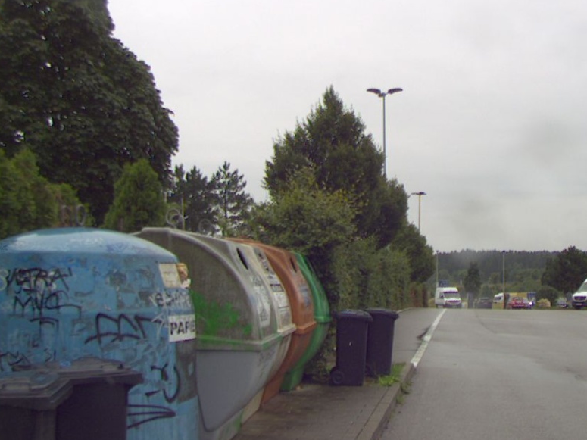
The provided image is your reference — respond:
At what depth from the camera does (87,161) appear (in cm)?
1233

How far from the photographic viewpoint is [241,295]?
561 cm

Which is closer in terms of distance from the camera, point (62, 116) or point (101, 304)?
point (101, 304)

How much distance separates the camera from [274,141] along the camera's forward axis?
21.0 m

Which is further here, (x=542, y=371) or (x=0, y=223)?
(x=542, y=371)

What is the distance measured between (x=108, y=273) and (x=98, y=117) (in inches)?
321

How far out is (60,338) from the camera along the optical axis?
4.13 m

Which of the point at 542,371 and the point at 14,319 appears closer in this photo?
the point at 14,319

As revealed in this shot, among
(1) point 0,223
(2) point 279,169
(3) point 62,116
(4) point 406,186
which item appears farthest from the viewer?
(4) point 406,186

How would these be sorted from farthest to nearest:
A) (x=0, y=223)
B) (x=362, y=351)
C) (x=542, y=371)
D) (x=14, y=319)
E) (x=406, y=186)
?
(x=406, y=186) > (x=542, y=371) > (x=362, y=351) > (x=0, y=223) > (x=14, y=319)

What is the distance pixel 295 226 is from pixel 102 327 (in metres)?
6.13

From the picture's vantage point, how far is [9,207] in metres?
6.18

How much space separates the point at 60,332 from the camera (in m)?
4.14

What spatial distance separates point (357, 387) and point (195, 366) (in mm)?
4052

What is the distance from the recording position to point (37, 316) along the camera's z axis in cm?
417

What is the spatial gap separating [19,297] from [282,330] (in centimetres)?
275

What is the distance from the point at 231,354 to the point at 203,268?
2.14 ft

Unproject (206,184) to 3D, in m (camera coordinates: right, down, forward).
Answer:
(-7.30, -2.83, 63.66)

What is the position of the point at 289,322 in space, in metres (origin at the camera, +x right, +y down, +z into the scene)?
(-0.04, 0.96, 7.23)

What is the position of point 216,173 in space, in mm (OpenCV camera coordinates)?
(-6613, -3827, 65175)

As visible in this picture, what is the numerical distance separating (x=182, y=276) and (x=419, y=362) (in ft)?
29.1

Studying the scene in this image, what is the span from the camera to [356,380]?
30.6 ft

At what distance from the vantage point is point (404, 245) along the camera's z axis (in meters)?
41.8
